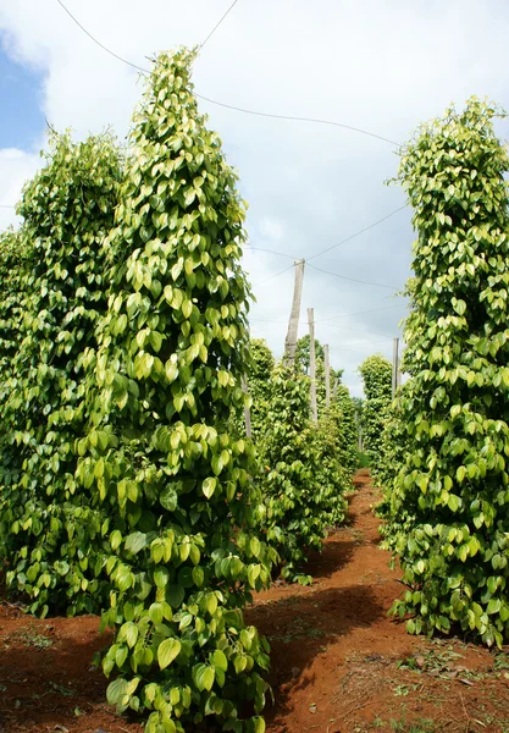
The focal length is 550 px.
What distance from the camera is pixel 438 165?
4723 millimetres

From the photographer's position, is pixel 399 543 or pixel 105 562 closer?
pixel 105 562

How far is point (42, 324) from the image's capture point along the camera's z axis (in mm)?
5363

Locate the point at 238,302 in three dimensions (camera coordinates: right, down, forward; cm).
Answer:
(-10, -42, 358)

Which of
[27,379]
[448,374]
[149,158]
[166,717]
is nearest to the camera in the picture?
[166,717]

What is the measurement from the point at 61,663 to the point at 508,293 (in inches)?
177

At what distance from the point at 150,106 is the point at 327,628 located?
431cm

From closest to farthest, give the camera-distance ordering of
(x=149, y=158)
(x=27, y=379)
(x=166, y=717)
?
1. (x=166, y=717)
2. (x=149, y=158)
3. (x=27, y=379)

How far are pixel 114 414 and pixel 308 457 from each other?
4.39 m

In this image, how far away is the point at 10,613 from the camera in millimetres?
5383

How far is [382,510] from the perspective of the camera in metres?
9.65

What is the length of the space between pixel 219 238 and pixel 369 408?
1863 cm

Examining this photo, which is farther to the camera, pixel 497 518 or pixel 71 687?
pixel 497 518

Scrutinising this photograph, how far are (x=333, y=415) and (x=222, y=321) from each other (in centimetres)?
923

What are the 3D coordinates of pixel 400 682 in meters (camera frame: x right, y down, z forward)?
(0.99, 2.14, 3.71)

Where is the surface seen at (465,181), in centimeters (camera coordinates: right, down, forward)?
(177, -155, 457)

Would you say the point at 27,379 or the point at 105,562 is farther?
the point at 27,379

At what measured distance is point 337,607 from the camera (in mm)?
5488

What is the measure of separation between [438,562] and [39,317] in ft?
14.0

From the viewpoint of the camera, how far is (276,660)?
4121mm

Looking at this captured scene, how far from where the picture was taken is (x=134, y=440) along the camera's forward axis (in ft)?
10.5

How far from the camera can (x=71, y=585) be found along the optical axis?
5113mm

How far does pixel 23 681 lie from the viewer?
12.0 feet
